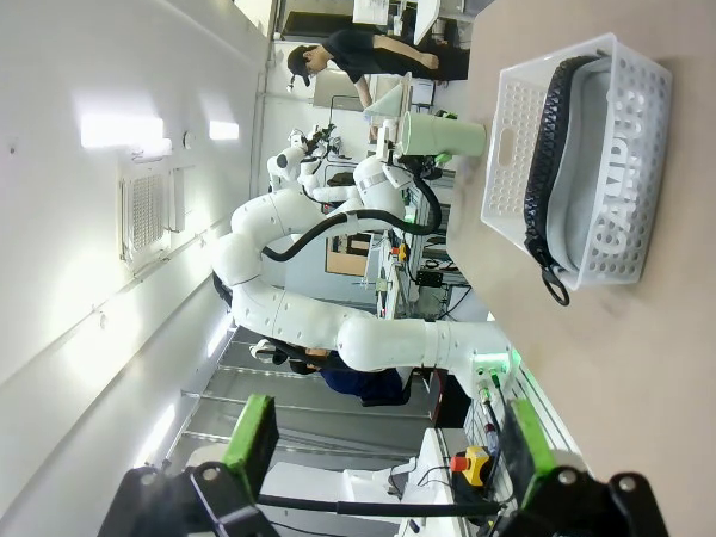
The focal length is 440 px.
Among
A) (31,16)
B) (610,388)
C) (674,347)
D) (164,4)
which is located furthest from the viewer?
(164,4)

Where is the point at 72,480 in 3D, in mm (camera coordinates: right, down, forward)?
(-2400, 1766, 2782)

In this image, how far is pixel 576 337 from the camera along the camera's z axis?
529 millimetres

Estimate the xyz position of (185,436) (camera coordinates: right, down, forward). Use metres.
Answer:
(-2.135, 2.069, 4.834)

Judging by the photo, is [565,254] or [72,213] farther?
[72,213]

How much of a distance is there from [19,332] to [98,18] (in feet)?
8.250

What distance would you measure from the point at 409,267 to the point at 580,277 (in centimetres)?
177.3

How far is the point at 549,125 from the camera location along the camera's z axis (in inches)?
13.26

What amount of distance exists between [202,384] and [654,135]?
5.644 metres

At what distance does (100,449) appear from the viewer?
3255 millimetres

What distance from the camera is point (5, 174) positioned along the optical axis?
6.954 feet

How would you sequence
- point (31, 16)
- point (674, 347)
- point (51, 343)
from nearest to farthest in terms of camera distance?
point (674, 347)
point (31, 16)
point (51, 343)

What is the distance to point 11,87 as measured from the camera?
2005mm

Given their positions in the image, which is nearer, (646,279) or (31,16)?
(646,279)

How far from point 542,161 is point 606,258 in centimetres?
10.2

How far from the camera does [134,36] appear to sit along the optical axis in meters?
3.207

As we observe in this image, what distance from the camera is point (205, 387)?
5218mm

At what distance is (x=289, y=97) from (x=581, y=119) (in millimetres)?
5817

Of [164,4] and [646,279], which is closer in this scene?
[646,279]

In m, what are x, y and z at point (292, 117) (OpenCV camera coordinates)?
(-0.881, -2.057, 5.649)

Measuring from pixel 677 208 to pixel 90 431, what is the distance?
13.576 ft

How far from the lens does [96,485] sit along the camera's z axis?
309.4 cm

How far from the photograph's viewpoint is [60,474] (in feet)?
8.687
